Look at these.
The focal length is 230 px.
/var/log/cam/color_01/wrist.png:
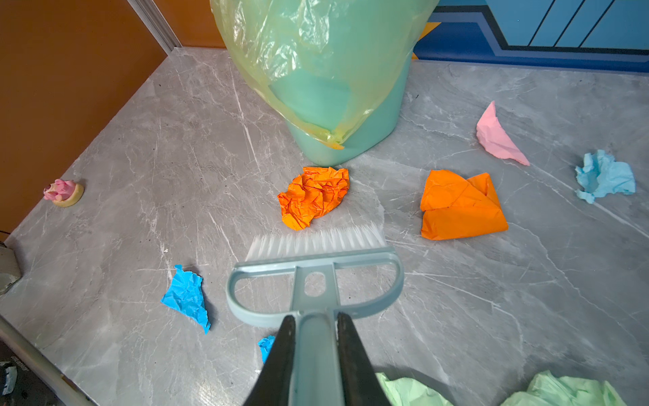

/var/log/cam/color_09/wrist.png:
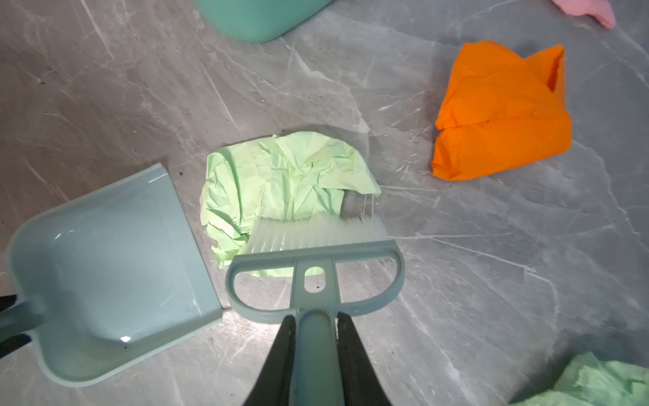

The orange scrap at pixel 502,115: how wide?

approximately 94mm

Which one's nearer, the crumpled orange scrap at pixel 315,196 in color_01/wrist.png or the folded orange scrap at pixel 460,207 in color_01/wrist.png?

the folded orange scrap

